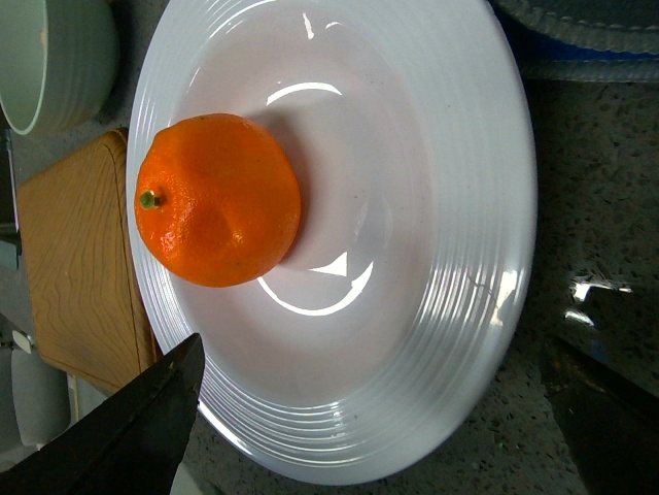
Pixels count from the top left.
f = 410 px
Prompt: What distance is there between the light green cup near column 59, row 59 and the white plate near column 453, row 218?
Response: 269 mm

